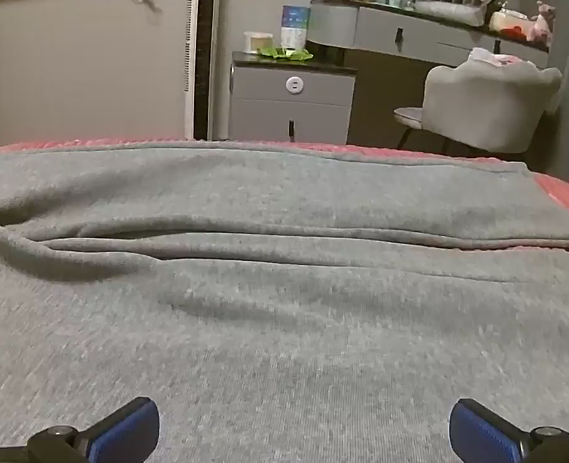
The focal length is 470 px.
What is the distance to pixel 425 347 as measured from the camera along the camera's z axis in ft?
1.030

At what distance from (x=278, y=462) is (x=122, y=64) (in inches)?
77.85

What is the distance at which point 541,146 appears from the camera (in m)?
1.672

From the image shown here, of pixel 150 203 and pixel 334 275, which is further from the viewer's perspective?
pixel 150 203

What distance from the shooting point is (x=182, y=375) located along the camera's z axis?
0.277 meters

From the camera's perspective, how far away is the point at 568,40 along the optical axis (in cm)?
147.9

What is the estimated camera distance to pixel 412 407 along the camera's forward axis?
10.23 inches

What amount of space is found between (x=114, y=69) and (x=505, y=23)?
1.670 meters

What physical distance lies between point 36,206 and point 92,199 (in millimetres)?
62

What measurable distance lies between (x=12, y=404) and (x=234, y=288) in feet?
0.602

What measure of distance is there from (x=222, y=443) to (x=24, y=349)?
0.517ft

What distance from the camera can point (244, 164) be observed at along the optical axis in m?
0.595

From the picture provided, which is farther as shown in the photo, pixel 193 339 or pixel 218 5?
pixel 218 5

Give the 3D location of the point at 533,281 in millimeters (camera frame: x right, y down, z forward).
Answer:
(232, 41, 395)

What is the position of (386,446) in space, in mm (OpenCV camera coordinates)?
(55, 115, 231)

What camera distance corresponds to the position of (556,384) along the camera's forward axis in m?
0.276

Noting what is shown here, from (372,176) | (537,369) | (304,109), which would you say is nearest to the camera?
(537,369)

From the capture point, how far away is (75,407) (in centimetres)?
24.7

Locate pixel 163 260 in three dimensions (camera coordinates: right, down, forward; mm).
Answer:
(-101, 22, 383)

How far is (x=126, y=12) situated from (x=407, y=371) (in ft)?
6.425

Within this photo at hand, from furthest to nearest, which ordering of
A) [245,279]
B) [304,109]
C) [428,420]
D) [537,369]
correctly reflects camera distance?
[304,109] → [245,279] → [537,369] → [428,420]

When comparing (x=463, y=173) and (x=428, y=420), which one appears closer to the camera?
(x=428, y=420)

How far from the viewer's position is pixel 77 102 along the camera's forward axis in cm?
189.4
